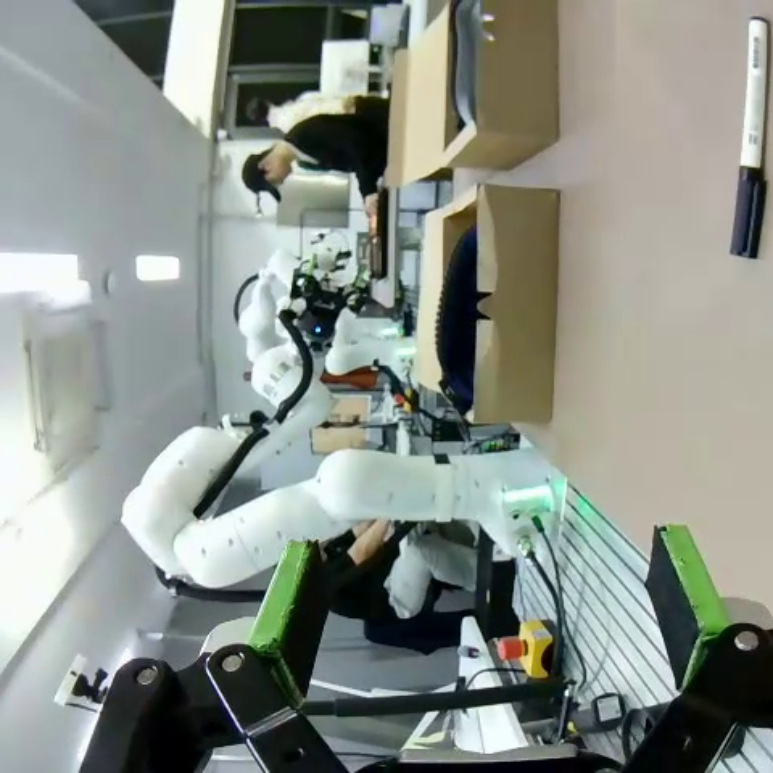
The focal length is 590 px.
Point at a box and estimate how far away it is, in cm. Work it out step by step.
Position in the image: (512, 218)
Endpoints: (483, 423), (492, 186)
Size in the image = sqrt((492 - 483)**2 + (423 - 186)**2) = 237 px
Physical size ~ 23.7 cm
Depth = focal length * physical size / size in the image = 590 * 23.7 / 237 = 59.0 cm
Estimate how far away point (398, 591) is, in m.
3.030
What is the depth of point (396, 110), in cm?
87.9
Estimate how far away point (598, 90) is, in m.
0.456
